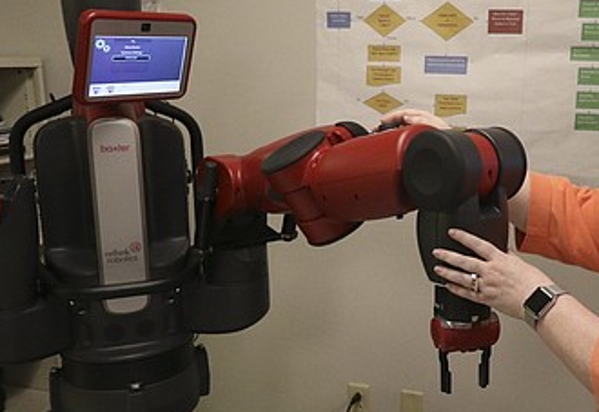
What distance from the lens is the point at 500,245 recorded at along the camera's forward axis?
1073 millimetres

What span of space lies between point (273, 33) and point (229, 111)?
28 cm

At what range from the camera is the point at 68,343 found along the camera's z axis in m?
1.37

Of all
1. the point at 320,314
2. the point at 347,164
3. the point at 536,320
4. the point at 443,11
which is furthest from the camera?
the point at 320,314

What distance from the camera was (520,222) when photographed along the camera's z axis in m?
1.38

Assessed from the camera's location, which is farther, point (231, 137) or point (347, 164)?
point (231, 137)

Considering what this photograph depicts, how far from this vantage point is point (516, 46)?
1939mm

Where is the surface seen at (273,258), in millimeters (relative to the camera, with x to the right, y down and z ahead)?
(-78, 170, 2391)

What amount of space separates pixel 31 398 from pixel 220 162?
168cm

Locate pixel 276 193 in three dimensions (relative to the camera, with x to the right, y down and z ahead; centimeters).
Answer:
(-4, -2, 128)

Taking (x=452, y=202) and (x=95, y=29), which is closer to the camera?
(x=452, y=202)

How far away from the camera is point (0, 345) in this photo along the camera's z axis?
1.31m

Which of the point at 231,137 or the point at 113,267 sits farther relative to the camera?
the point at 231,137

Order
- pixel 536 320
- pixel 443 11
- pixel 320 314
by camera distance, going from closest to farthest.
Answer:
pixel 536 320 < pixel 443 11 < pixel 320 314

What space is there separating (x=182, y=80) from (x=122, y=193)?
0.23 metres

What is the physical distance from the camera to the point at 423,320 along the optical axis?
7.25 ft

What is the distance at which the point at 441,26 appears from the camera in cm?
200

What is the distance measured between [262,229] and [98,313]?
334 mm

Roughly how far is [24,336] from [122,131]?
392 millimetres

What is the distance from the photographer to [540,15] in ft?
6.24

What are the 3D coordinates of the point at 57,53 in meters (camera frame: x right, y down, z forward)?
(-0.79, -0.50, 2.54)

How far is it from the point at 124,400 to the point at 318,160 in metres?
0.56

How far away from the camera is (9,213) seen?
1.27 m
